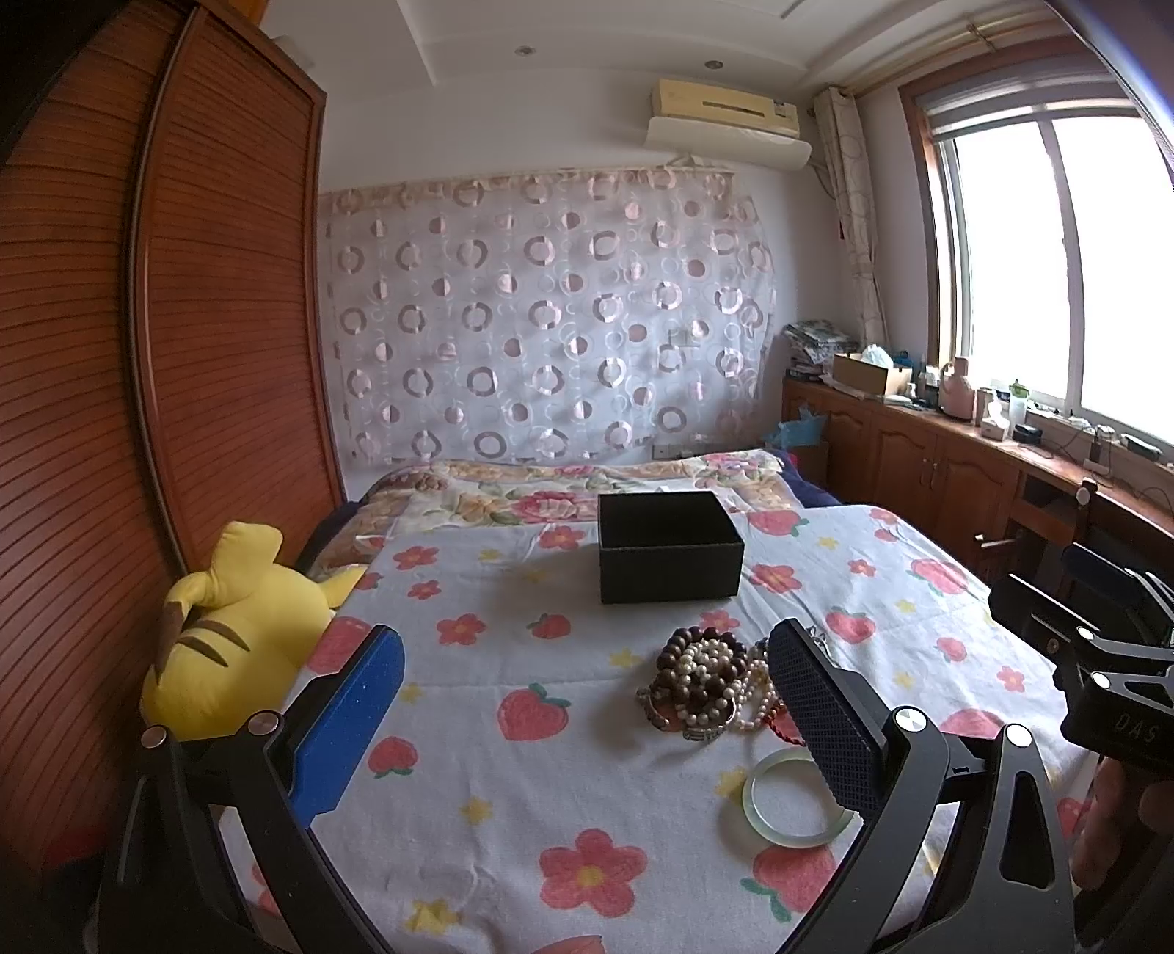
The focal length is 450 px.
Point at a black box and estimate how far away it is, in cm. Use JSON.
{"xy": [703, 558], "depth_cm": 37.4}
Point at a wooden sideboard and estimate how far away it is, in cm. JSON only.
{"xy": [923, 465], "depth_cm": 130.6}
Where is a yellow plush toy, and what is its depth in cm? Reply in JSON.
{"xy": [234, 664], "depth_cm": 41.8}
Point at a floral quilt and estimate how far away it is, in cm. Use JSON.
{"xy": [430, 494], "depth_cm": 128.9}
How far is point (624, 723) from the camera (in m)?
0.269
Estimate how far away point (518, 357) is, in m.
2.077
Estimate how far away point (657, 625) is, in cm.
36.4
